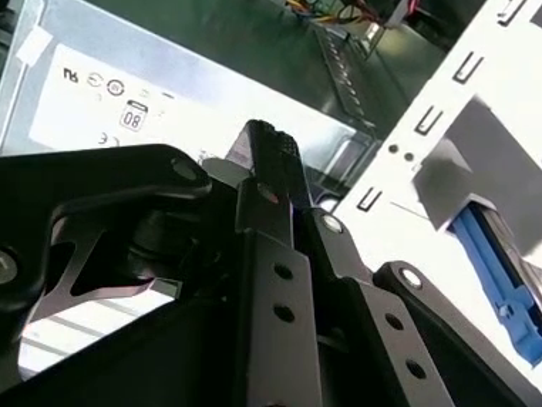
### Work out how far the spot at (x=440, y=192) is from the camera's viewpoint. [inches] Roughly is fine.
16

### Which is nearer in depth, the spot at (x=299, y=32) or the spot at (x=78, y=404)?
spot at (x=78, y=404)

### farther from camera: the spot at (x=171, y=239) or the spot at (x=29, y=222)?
spot at (x=171, y=239)

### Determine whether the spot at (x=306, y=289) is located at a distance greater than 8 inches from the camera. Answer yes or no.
no

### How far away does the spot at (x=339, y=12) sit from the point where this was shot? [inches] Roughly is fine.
12

